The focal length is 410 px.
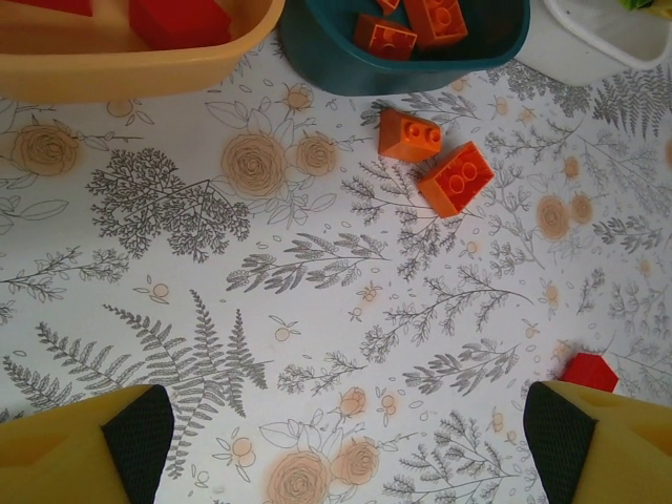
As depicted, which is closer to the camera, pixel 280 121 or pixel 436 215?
pixel 280 121

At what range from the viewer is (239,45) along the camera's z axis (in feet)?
0.596

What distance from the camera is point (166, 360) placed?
0.219 metres

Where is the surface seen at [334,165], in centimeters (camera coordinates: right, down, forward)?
(-0.3, -5.8, 27.0)

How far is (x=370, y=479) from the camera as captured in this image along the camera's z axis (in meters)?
0.263

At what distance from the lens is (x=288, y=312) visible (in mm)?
250

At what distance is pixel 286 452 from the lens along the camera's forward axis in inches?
9.54

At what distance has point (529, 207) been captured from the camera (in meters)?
0.343

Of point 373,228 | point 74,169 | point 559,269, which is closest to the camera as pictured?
point 74,169

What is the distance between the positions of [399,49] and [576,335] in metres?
0.280

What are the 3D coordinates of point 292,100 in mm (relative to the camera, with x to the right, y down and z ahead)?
(-30, -98, 262)

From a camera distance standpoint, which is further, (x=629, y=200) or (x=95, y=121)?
(x=629, y=200)

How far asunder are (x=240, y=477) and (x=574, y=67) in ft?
1.274

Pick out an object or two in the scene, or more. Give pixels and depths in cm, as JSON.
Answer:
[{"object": "dark teal rounded-rectangular plastic bowl", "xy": [336, 63], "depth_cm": 22.6}, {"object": "floral table cover", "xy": [316, 316], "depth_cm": 25.7}, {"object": "orange rounded-rectangular plastic bowl", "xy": [127, 68], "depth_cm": 16.6}]

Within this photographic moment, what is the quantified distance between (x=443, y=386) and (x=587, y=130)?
28.1 centimetres

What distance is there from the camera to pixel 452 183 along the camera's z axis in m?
0.290

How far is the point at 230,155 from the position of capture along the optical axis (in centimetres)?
24.3

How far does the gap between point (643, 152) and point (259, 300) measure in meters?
0.423
